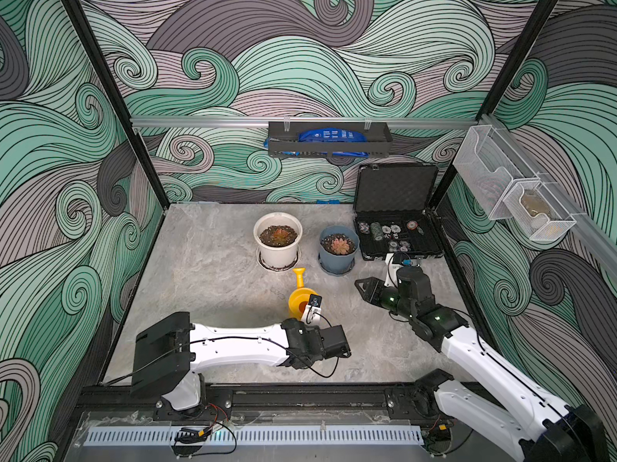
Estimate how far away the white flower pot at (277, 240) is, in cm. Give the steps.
Actual size ≈ 19.5 cm
Edges: (277, 212), (277, 267)
Apparent size = 267 - 212 = 55 px
Focal length ≈ 280 px
Depth = focal length · actual size / apparent size = 280 · 19.5 / 55 = 99.3 cm
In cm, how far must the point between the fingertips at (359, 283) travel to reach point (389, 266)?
12.2
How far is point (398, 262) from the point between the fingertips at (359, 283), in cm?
14.2
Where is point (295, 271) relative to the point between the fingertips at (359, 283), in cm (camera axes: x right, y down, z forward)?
-18.4, -2.4, 7.0
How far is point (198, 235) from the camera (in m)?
1.12
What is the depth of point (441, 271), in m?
1.02
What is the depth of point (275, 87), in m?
0.90
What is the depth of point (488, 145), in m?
0.93
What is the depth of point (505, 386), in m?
0.46
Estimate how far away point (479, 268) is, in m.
0.99
